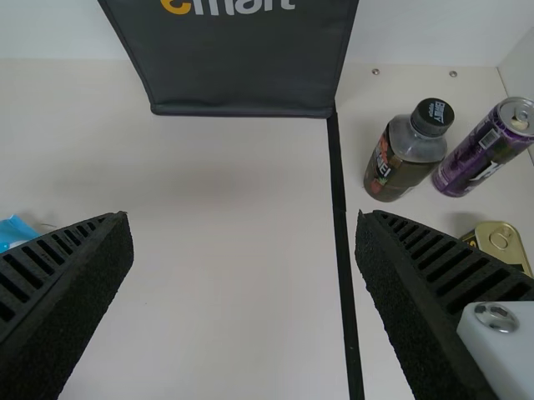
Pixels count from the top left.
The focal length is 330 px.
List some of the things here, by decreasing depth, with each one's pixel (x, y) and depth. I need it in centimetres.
1. black emart bag: [214, 57], 44.4 cm
2. blue plastic object: [14, 231], 43.9 cm
3. gold tin can: [500, 240], 41.2 cm
4. dark plastic bottle: [410, 147], 36.9 cm
5. purple drink can: [507, 130], 35.9 cm

